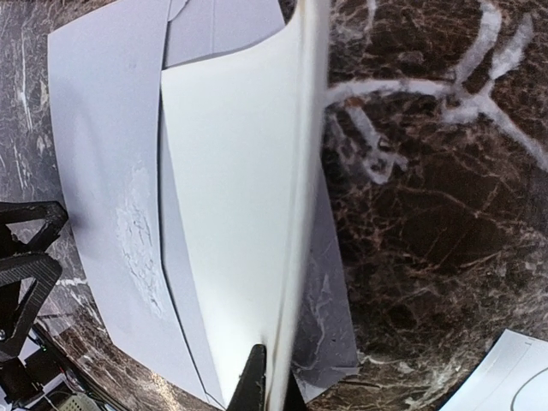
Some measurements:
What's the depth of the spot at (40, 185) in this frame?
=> 0.165m
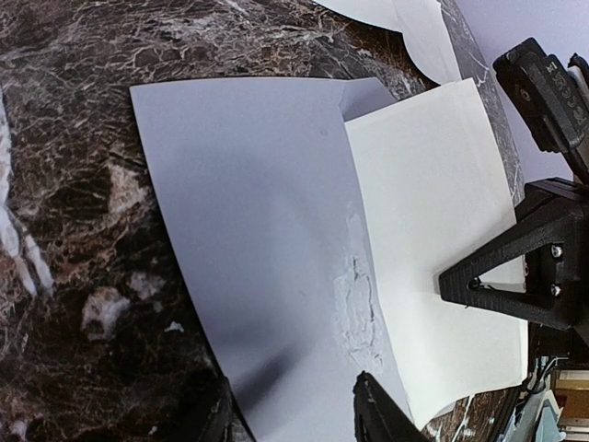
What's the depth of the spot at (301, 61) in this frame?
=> 0.138m
